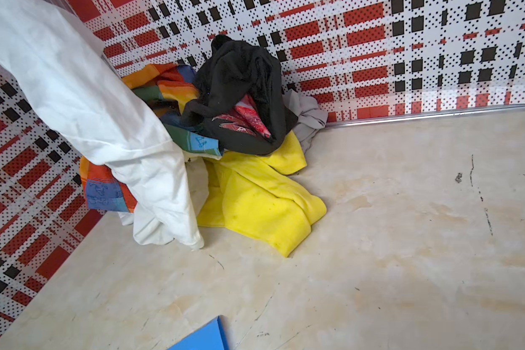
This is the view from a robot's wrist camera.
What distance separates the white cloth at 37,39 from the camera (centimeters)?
29.6 cm
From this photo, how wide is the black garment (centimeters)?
18.6 cm
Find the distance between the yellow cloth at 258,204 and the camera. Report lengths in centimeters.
46.0 cm
